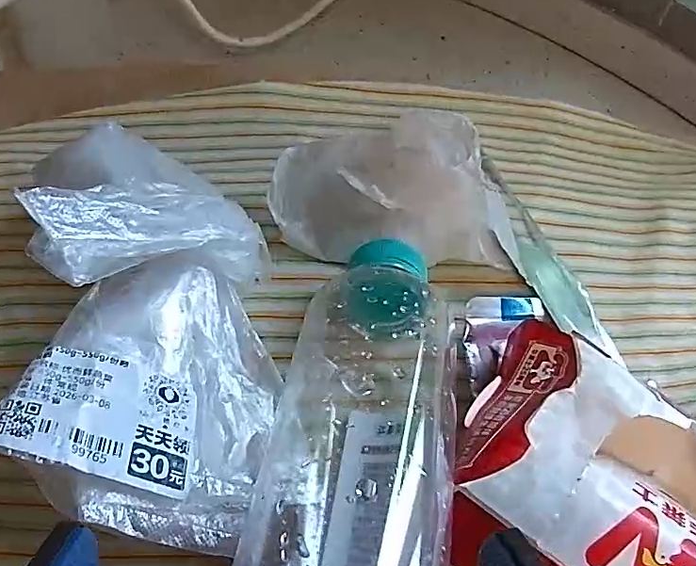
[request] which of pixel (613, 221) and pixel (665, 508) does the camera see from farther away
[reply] pixel (613, 221)
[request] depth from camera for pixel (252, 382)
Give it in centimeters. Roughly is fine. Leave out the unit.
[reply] 19
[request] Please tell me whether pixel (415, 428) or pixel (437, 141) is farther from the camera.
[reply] pixel (437, 141)
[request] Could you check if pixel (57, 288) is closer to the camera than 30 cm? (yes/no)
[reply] yes
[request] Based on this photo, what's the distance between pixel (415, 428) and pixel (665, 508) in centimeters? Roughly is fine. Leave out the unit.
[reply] 9
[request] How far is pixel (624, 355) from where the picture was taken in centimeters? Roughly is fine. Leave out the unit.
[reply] 24
